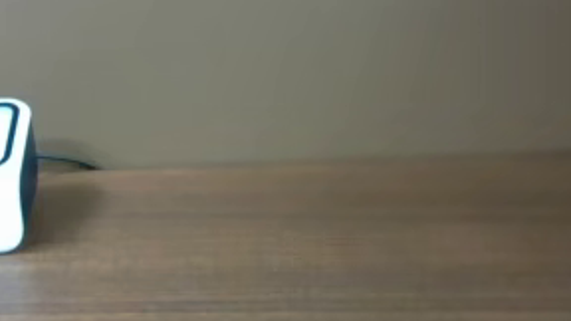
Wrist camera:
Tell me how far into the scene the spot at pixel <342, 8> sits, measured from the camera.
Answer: Around 58.7 centimetres
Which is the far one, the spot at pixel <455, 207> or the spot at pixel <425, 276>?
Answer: The spot at pixel <455, 207>
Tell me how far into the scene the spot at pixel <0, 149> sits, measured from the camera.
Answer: Around 47.7 centimetres
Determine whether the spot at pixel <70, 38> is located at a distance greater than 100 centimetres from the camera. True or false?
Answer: False
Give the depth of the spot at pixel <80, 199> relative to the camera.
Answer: Around 55.8 centimetres
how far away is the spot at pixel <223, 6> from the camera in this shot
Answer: Around 57.2 centimetres
